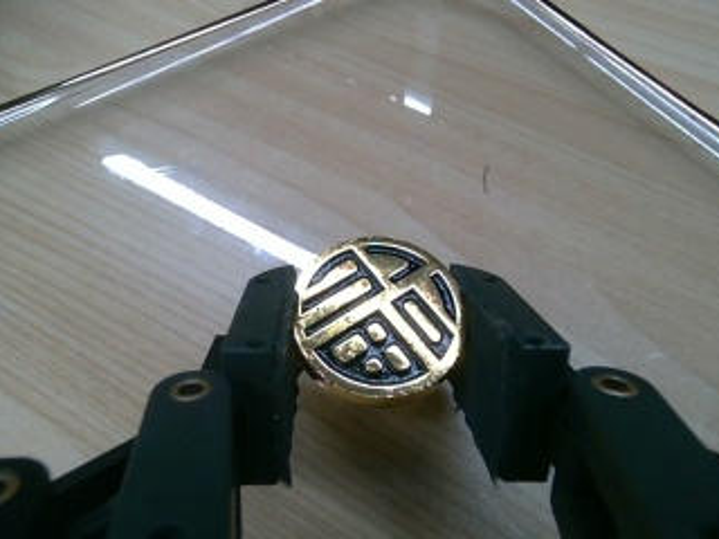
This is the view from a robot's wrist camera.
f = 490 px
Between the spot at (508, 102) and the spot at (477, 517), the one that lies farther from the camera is the spot at (508, 102).
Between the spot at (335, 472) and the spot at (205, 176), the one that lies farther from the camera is the spot at (205, 176).
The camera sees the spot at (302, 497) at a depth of 0.103 m.
